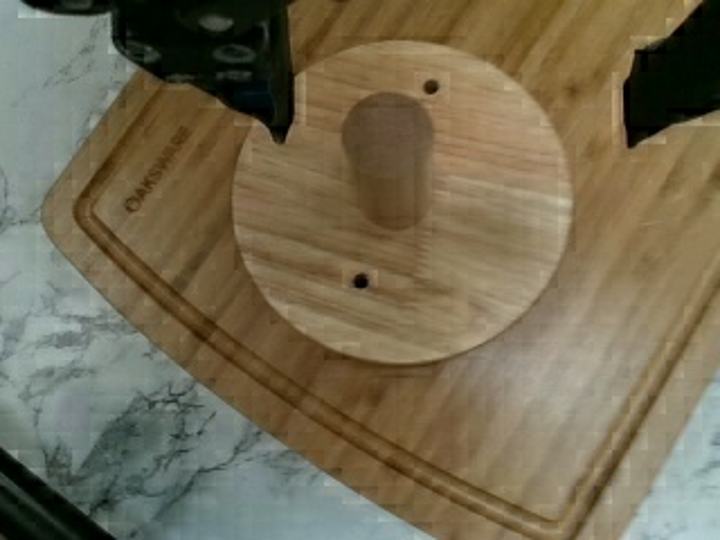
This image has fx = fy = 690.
Now determine: the surface at column 120, row 194 or the surface at column 381, row 331, which is farther from the camera?
[A] the surface at column 120, row 194
[B] the surface at column 381, row 331
A
Now determine: the surface at column 230, row 133 or the surface at column 421, row 289, which is farther from the camera?
[A] the surface at column 230, row 133
[B] the surface at column 421, row 289
A
Please determine how far apart the surface at column 680, row 232 and the surface at column 205, row 401 are.
[A] 2.8 cm
[B] 22.5 cm
[C] 5.6 cm
[D] 11.2 cm
B
depth of the surface at column 680, row 232
[A] 43.4 cm
[B] 15.5 cm
[C] 30.8 cm
[D] 21.9 cm
C
What's the camera depth reading for the surface at column 205, row 401?
[A] 32.4 cm
[B] 56.6 cm
[C] 98.9 cm
[D] 172.6 cm
A
Compute the depth of the surface at column 174, row 232 in camera coordinates.
[A] 78.7 cm
[B] 32.4 cm
[C] 50.5 cm
B
